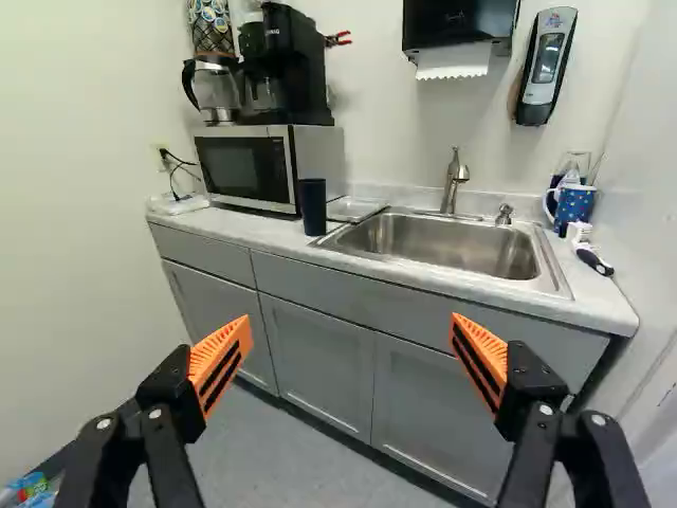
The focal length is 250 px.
depth at the small pump at pixel x=505, y=215 (centimetres) = 82.6
dist the inset metal sink at pixel x=423, y=241 to point x=386, y=22 (centimetres) = 76.9
the inset metal sink at pixel x=423, y=241-the spotted blue mug at pixel x=573, y=204 closer to camera = spotted blue mug
depth at the dark-handled brush at pixel x=595, y=264 (centimetres) = 54.8
the microwave at pixel x=249, y=168 camera depth (centimetres) = 87.0
depth excess of the shallow tray at pixel x=357, y=207 over the pale-topped bench at pixel x=235, y=222 (centimetres) = 14.0
point x=198, y=182 vs the dark cup at pixel x=314, y=206 depth delta (centimetres) = 34.3
depth reading for point x=608, y=112 (centimetres) = 68.4
